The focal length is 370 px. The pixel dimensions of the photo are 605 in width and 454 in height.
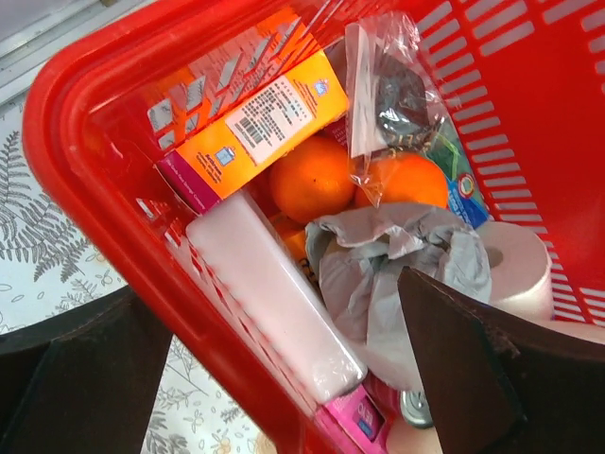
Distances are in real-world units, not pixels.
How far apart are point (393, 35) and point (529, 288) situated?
24.3 cm

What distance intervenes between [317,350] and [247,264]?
81mm

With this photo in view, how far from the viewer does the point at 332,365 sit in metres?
0.268

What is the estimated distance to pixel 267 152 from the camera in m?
0.233

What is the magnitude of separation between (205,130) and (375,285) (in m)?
0.138

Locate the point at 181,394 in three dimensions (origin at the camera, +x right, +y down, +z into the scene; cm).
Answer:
(-10.5, 15.2, 34.0)

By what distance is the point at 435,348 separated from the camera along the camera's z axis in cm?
11.3

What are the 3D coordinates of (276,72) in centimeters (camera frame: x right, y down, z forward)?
(-1.1, -9.6, 22.5)

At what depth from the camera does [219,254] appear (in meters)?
0.239

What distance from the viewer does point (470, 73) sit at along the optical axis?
310mm

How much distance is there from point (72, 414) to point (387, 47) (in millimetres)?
313

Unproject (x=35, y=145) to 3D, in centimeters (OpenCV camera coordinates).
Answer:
(-5.9, -1.9, 8.4)

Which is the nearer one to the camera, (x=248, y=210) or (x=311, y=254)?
(x=248, y=210)

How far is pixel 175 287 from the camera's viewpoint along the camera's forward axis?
0.325 ft

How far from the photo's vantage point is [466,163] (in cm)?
36.1

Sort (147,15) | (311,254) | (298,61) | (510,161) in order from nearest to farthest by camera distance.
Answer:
(147,15)
(298,61)
(311,254)
(510,161)

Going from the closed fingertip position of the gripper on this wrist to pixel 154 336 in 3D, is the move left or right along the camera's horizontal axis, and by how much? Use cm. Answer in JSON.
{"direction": "left", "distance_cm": 4.4}

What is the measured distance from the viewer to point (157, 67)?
100 millimetres

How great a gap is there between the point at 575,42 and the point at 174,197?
282mm

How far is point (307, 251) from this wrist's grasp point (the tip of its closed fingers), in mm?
128

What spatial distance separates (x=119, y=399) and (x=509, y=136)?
0.348 meters

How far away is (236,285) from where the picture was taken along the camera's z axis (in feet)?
0.803

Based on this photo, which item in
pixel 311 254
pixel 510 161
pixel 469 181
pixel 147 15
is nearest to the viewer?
pixel 147 15

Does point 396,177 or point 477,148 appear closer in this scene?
point 396,177

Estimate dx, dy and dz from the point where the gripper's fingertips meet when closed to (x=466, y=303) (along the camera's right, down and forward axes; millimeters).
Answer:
(49, 2, -47)

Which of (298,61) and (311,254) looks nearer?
(298,61)

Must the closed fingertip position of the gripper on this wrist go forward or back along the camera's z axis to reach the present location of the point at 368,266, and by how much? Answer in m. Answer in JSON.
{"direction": "forward", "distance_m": 0.085}
